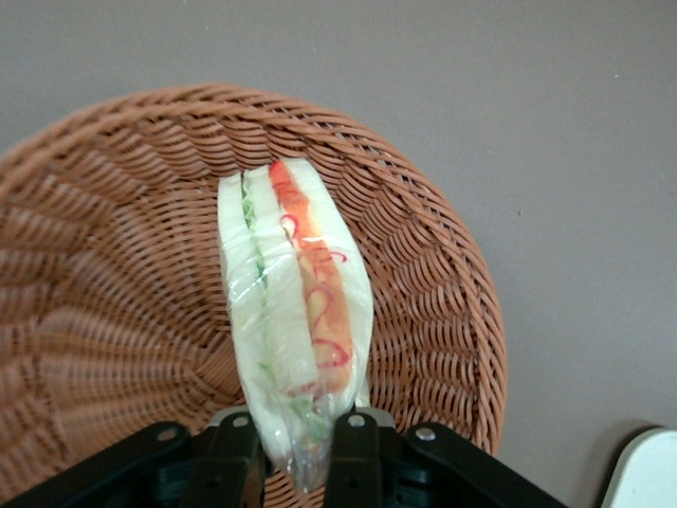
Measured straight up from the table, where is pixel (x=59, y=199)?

Roughly 3.6 cm.

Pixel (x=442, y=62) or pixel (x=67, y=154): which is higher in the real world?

Pixel (x=67, y=154).

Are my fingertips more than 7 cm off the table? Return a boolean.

True.

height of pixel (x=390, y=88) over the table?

Roughly 0.0 cm.

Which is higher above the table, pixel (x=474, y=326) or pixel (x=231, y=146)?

Pixel (x=474, y=326).

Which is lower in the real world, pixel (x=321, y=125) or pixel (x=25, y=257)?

Pixel (x=25, y=257).

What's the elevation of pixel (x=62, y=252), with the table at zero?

Roughly 1.7 cm.

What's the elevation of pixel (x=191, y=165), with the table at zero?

Roughly 2.2 cm.

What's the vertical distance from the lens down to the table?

Roughly 25.6 cm.

